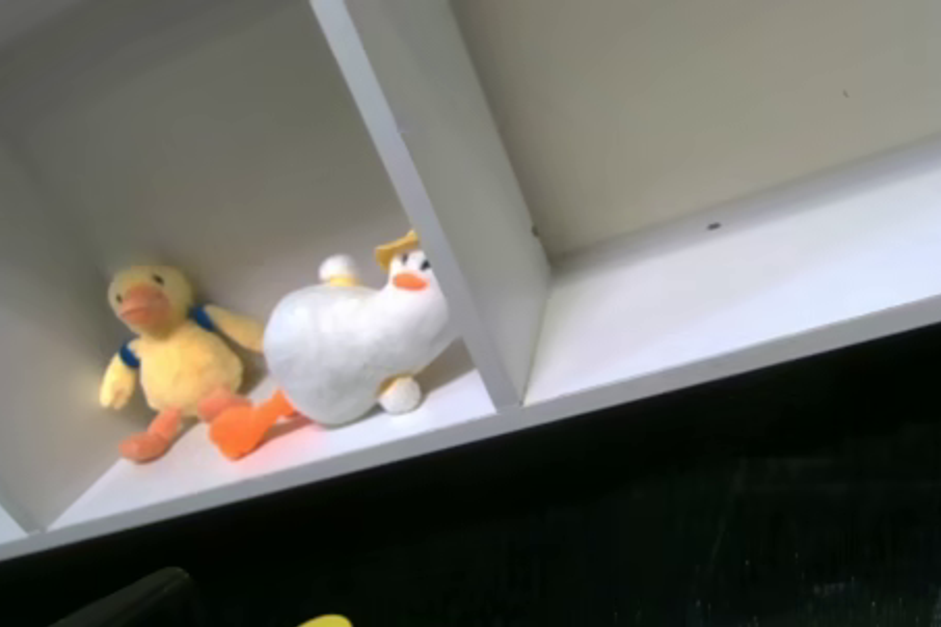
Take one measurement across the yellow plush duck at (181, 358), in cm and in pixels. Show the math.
Physical size ≈ 10.7 cm
Opposite edges: (175, 438), (188, 280)
Apparent size = √((188 − 175)² + (438 − 280)²) = 159 px
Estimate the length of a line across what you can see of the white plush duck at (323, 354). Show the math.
Physical size ≈ 7.5 cm
Opposite edges: (302, 289), (346, 423)
Apparent size = √((346 − 302)² + (423 − 289)²) = 141 px
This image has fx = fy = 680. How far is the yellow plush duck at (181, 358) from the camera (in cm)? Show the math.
Depth = focal length × physical size ÷ apparent size = 680 × 10.7 ÷ 159 = 45.8 cm
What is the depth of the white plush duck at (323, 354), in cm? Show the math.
Depth = focal length × physical size ÷ apparent size = 680 × 7.5 ÷ 141 = 36.2 cm
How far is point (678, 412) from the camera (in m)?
0.418
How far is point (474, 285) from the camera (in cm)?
30.4
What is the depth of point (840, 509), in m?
0.309
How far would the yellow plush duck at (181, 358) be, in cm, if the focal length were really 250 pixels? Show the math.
Depth = focal length × physical size ÷ apparent size = 250 × 10.7 ÷ 159 = 16.8 cm
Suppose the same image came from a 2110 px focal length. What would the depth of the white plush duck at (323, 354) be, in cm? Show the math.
Depth = focal length × physical size ÷ apparent size = 2110 × 7.5 ÷ 141 = 112.2 cm
